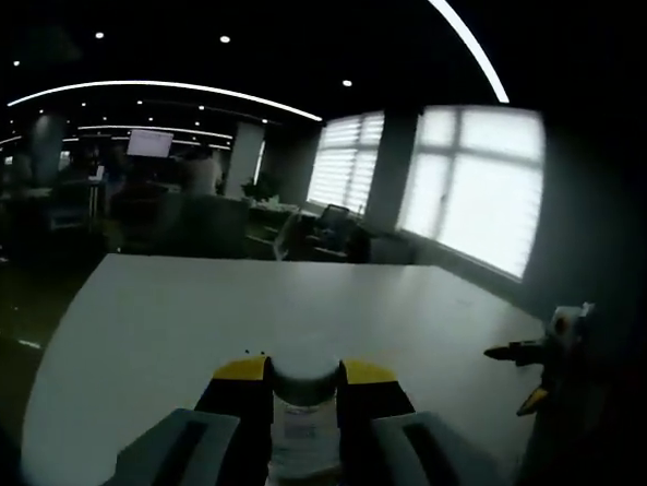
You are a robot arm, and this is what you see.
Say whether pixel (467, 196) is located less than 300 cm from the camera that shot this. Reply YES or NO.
YES
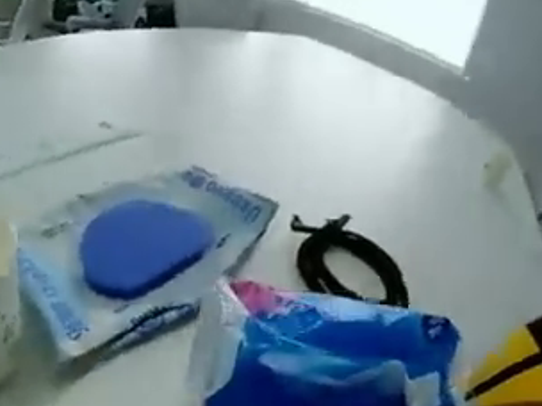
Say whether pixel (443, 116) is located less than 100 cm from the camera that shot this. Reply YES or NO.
YES
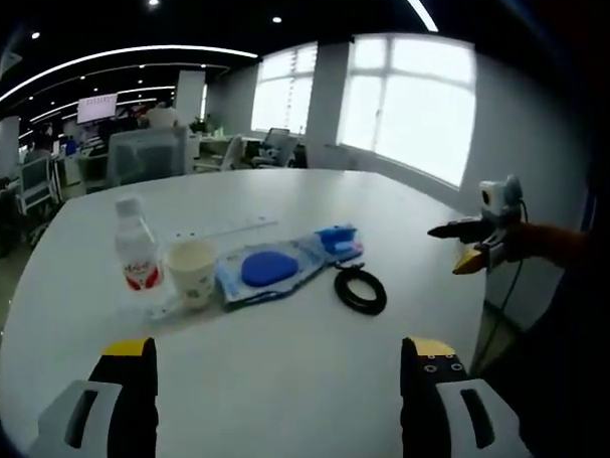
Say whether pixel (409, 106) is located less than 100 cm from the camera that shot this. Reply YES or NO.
NO
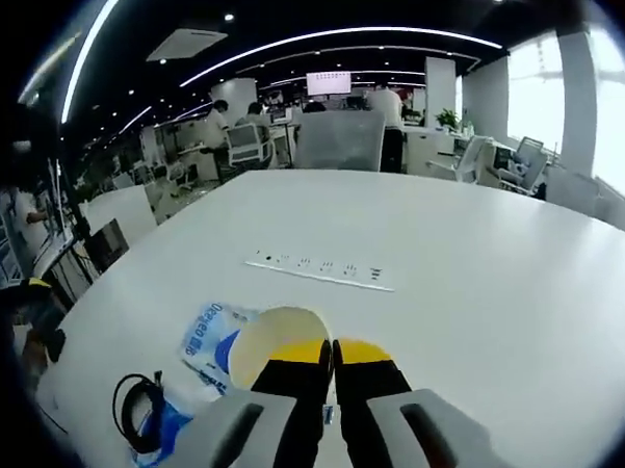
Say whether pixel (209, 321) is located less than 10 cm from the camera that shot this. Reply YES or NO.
NO
